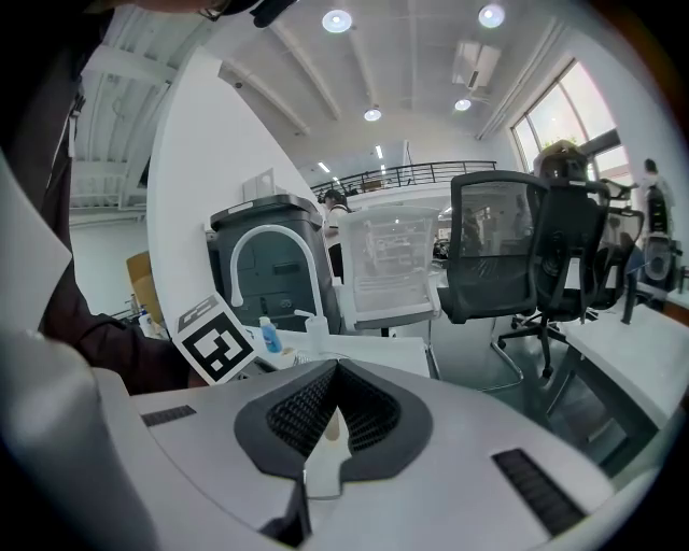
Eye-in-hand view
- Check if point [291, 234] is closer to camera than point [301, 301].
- yep
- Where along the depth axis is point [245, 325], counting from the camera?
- about 765 millimeters
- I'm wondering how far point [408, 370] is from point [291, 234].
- about 396 millimeters
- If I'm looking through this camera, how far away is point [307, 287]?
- about 727 millimeters
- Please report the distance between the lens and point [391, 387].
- about 68 millimeters
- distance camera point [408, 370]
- about 309 millimeters
